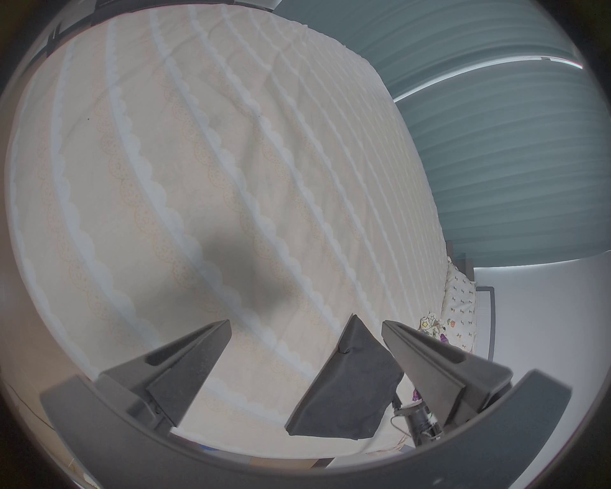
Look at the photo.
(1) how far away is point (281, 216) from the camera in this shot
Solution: ~18.6 cm
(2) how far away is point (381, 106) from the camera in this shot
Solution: ~51.8 cm
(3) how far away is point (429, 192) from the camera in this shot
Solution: ~90.5 cm
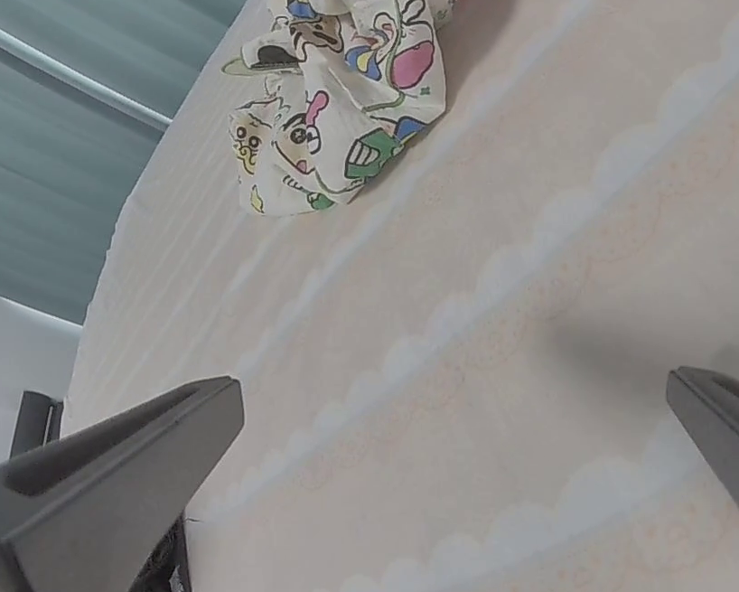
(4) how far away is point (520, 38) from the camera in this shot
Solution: ~18.1 cm
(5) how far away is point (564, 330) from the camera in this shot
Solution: ~13.8 cm
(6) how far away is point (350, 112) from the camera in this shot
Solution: ~21.2 cm
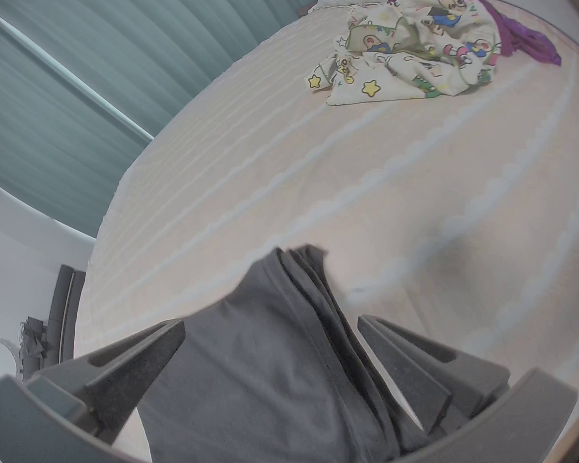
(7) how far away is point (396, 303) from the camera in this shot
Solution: ~12.4 cm
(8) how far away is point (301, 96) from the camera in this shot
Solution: ~28.9 cm
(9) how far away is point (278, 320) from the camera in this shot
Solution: ~15.3 cm
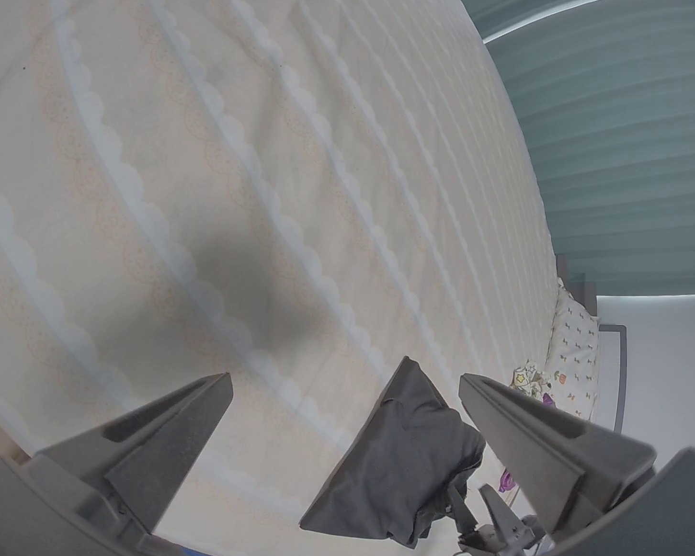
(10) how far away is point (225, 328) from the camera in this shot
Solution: ~14.6 cm
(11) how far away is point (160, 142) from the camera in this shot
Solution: ~11.4 cm
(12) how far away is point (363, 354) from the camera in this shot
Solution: ~22.2 cm
